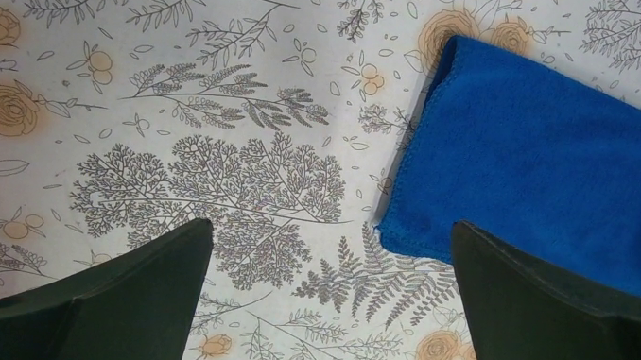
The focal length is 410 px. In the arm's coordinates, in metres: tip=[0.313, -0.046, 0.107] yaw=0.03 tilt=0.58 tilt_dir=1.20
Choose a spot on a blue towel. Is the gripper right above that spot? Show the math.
Blue towel: at (537, 160)
Spot straight below the gripper: (290, 149)
Gap right in the picture ≈ 0.170 m
Gap up in the picture ≈ -0.017 m
Picture right, in the arm's axes = (cos(yaw), sin(yaw)) = (cos(0.03), sin(0.03)) = (1.000, 0.030)
Picture up, in the arm's axes = (-sin(yaw), cos(yaw)) = (-0.030, 1.000)
Move = gap right * picture right + gap up * picture up = 0.170 * (1.000, 0.030) + (-0.017) * (-0.030, 1.000) = (0.171, -0.012) m
New position = tip + move = (0.313, -0.046) + (0.171, -0.012) = (0.484, -0.058) m
Length of the move = sqrt(0.171^2 + (-0.012)^2) = 0.171 m
Lined up (within 0.02 m)? 0.171 >= 0.02, so no
